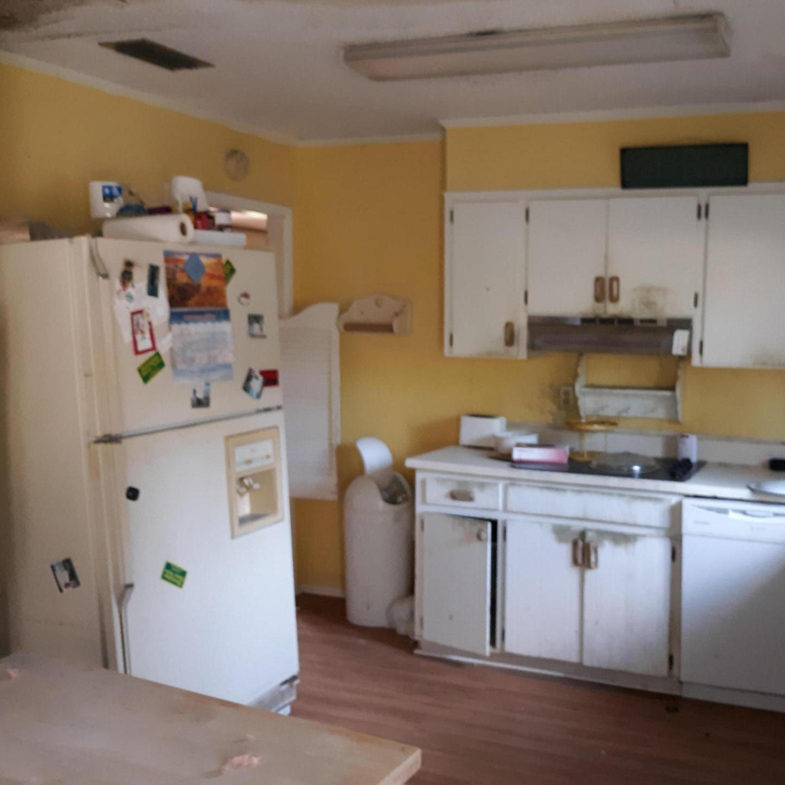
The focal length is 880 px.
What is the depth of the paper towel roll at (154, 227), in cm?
295.0
